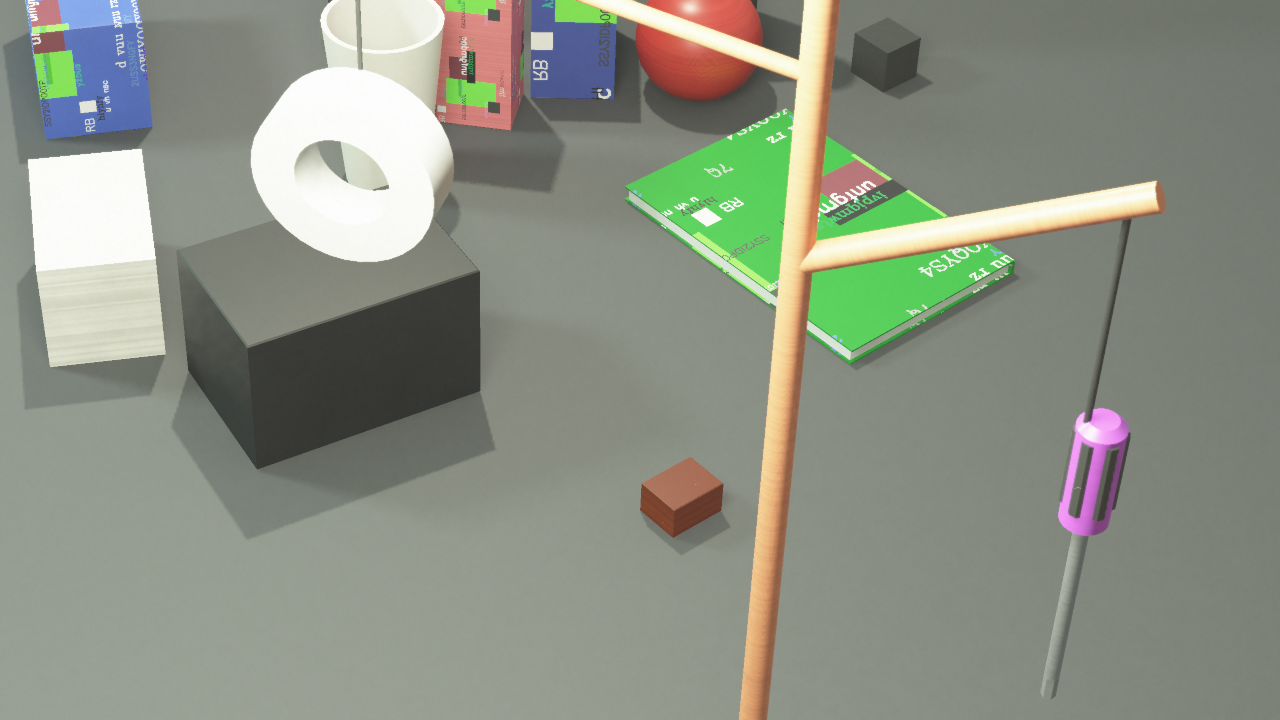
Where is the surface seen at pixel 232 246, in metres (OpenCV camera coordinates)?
(-0.201, -0.056, 1.279)

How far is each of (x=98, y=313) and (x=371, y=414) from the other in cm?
15.0

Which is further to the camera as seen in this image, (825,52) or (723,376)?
(723,376)

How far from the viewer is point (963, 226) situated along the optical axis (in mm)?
772

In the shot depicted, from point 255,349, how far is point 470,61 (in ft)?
1.01

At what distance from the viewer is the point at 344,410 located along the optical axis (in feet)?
4.20

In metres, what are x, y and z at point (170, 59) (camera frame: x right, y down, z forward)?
(-0.279, -0.178, 1.542)

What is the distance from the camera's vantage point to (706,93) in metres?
1.50

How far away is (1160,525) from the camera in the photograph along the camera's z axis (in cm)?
126.6

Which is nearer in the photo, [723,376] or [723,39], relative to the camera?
[723,39]

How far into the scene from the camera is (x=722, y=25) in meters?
1.48

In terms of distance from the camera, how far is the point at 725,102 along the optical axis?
60.19 inches

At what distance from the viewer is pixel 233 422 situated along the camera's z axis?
4.207 ft

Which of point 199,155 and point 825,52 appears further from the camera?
point 199,155

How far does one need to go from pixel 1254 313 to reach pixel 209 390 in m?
0.56

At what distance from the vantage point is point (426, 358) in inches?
50.72

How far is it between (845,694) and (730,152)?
405 millimetres
